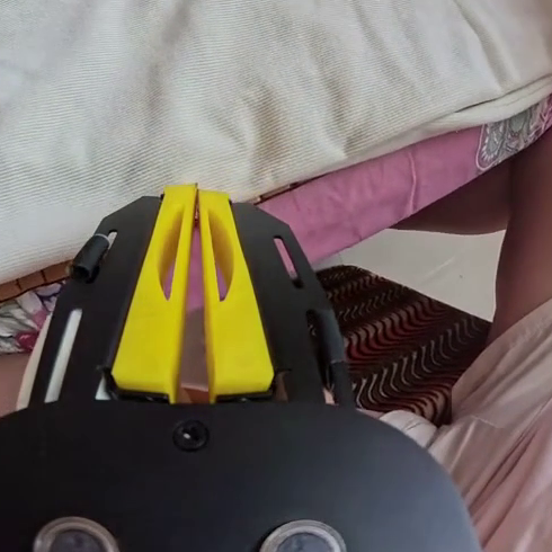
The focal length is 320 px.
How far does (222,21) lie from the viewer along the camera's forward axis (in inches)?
7.39

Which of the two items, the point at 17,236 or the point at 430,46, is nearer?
the point at 17,236

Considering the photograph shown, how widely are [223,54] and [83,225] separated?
16.3 centimetres

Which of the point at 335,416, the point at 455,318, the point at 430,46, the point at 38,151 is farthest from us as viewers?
the point at 455,318

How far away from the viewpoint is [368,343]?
517mm

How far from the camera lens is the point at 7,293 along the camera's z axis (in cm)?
21.5

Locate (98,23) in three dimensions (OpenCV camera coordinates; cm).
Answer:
(-13.6, -19.5, 16.6)

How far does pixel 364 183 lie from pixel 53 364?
268 millimetres

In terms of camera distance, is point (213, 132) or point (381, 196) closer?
point (213, 132)

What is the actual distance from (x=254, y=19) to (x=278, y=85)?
6.2 cm

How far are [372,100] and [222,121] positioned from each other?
12.1 cm

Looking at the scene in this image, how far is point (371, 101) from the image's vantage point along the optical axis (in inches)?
8.69

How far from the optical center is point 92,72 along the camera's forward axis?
170 millimetres

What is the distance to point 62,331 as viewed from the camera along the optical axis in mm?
65

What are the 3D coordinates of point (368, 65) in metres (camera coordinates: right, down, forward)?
(0.085, -0.163, 0.218)

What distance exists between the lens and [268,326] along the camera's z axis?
0.260ft

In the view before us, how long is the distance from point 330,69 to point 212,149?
11.6 centimetres

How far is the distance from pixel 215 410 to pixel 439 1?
391 mm

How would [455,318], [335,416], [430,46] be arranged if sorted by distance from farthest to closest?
[455,318]
[430,46]
[335,416]

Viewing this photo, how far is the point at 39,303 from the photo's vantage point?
234 millimetres

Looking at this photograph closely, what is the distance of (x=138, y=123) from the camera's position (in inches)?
7.23

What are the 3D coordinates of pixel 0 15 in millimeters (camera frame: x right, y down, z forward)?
(-232, -210, 133)

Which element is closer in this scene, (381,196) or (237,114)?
(237,114)
